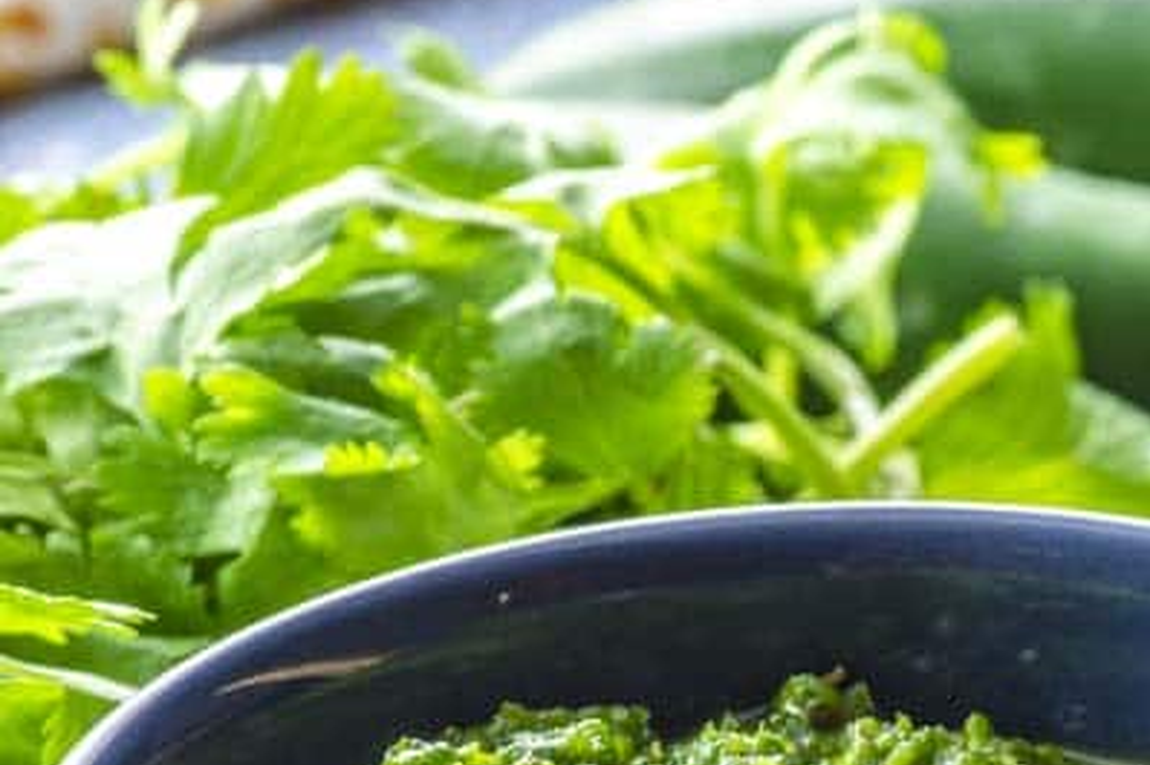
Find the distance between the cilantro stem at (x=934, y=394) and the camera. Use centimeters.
50.5cm

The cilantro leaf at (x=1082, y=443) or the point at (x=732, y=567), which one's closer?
The point at (x=732, y=567)

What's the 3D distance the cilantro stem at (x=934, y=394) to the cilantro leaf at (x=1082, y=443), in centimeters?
2.0cm

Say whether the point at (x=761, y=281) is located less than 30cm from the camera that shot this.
No

